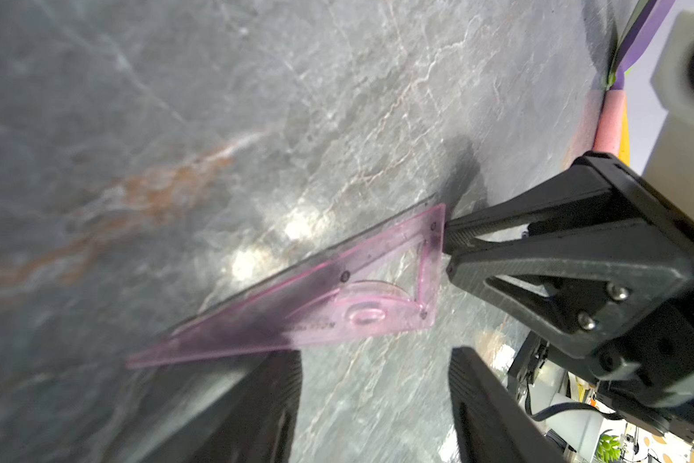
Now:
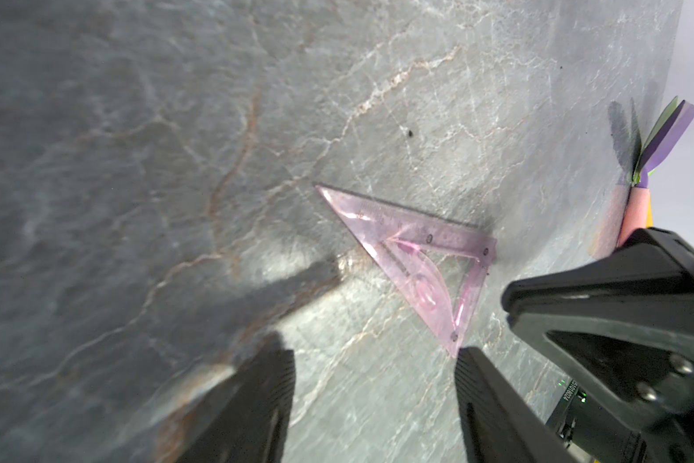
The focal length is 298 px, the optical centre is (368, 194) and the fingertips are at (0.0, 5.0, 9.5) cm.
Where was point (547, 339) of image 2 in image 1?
[488, 285]
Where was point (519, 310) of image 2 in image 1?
[457, 261]
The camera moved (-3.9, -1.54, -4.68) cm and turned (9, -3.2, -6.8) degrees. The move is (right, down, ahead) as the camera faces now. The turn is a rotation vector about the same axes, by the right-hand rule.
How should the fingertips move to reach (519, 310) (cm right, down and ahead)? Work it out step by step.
In image 1: (457, 261)
Lens distortion: small
With the camera's turn undone = (457, 261) rotated by (-9, 3.2, 6.8) degrees = (469, 326)
Shift in x = 469 - 519 = -50 px
Pixels from centre = 469 - 368 = 101 px
Depth = (focal length · move right - pixels from centre · move ahead) / shift = (298 · (-3.9) - 101 · (-4.68)) / (-50) = (-1162.2 - (-472.68)) / (-50) = -689.52 / (-50) = 13.8 cm
Right of the camera ≈ 7.1 cm
Down from the camera ≈ 5.0 cm
Offset = (right, down, depth) - fingertips = (7.1, 5.0, 13.8) - (0.0, 5.0, 9.5) = (7.1, 0.0, 4.3) cm
Would closing now pinch that exact spot? no
